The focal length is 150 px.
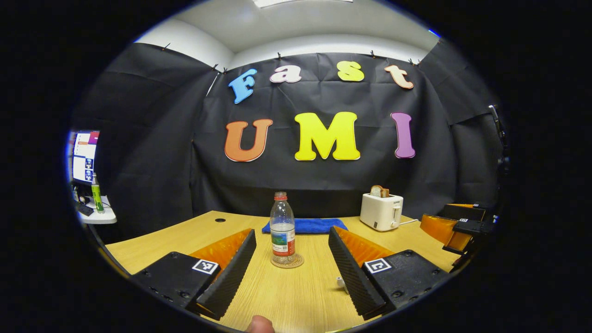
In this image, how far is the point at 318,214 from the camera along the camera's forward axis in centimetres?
64.1

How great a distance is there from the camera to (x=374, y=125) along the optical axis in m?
0.625

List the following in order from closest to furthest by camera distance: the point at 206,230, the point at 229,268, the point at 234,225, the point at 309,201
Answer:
the point at 229,268 → the point at 206,230 → the point at 234,225 → the point at 309,201

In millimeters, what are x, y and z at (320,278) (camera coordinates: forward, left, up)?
(221, -51, -253)

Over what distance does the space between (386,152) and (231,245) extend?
2.347 feet

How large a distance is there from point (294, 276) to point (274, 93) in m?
0.936

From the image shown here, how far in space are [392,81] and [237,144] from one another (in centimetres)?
99.6

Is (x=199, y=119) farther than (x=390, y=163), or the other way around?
(x=199, y=119)

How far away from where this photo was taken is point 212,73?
2.579 ft

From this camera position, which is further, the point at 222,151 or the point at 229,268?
the point at 222,151

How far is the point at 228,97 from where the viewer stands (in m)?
0.812

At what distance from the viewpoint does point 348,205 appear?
2.054 ft

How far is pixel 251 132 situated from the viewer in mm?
728

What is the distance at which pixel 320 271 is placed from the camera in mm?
246

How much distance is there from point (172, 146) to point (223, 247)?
0.798 m

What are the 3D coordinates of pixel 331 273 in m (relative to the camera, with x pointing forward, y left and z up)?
(0.235, -0.077, -0.254)

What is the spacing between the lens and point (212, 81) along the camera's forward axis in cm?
80.3

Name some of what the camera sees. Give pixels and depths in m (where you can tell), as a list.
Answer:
- folded blue towel [305,225]: 0.511 m
- monitor [85,157]
- clear water bottle [283,229]
- green bottle [96,194]
- white toaster [381,210]: 0.428 m
- wooden table [296,296]
